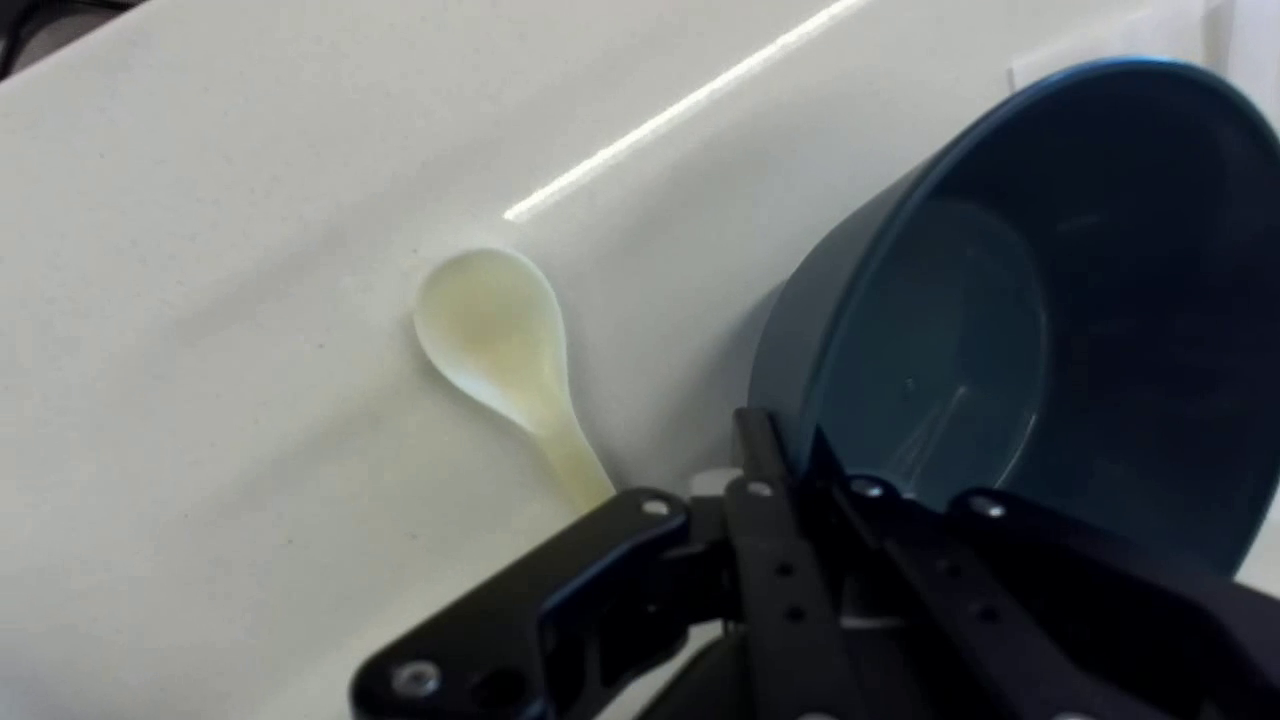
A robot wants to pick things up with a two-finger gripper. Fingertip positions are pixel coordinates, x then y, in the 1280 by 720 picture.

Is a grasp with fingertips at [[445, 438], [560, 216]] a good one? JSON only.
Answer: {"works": true}

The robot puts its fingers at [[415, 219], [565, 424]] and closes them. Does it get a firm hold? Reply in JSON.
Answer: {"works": false, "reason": "finger_hits_object"}

